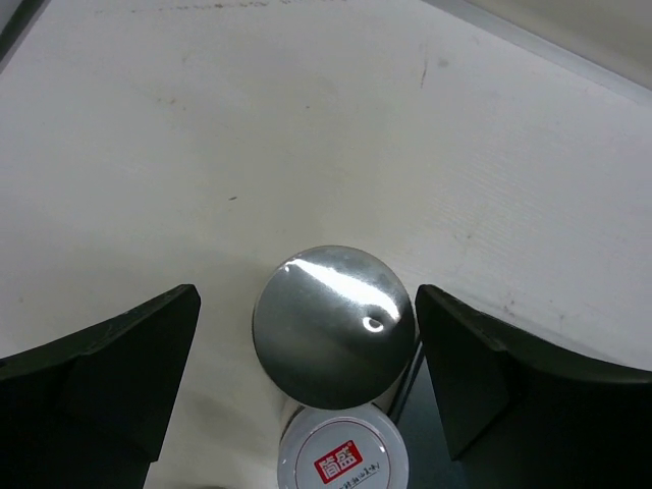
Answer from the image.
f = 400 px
| silver-topped bottle position in the image | [334, 326] |
